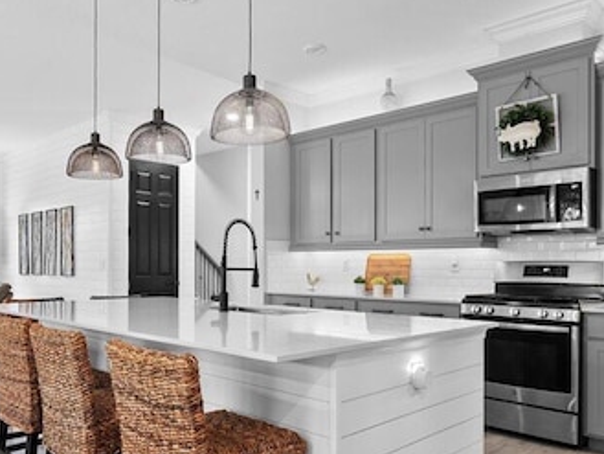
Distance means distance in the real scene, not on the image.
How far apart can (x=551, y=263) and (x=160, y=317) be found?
3185 millimetres

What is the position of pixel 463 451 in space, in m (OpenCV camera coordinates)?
(0.70, 0.99, 2.62)

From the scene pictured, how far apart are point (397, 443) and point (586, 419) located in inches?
91.9

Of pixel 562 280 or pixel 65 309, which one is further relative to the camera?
pixel 562 280

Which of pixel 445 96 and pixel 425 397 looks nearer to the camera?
pixel 425 397

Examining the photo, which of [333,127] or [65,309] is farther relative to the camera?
[333,127]

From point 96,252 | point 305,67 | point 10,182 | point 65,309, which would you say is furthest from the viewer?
point 10,182

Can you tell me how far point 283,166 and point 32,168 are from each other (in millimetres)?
4166

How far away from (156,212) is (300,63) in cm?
266

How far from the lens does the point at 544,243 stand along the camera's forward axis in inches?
188

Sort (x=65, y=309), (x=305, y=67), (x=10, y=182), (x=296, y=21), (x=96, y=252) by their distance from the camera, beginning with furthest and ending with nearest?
(x=10, y=182), (x=96, y=252), (x=305, y=67), (x=296, y=21), (x=65, y=309)

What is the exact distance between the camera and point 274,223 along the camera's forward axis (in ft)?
19.9

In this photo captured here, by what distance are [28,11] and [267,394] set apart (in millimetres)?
3362

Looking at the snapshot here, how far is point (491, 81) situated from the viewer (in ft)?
15.5

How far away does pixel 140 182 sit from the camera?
6788 mm

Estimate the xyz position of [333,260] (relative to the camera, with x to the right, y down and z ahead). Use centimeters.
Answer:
(29, 35, 609)

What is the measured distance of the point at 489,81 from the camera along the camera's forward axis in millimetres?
4743

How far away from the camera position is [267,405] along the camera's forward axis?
214 cm

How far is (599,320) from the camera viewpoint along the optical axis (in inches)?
158

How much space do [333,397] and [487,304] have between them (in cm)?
279

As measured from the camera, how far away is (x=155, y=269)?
681 cm

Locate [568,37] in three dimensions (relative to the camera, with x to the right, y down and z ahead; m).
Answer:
(1.80, -1.29, 4.52)

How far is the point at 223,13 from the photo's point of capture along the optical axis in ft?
13.7
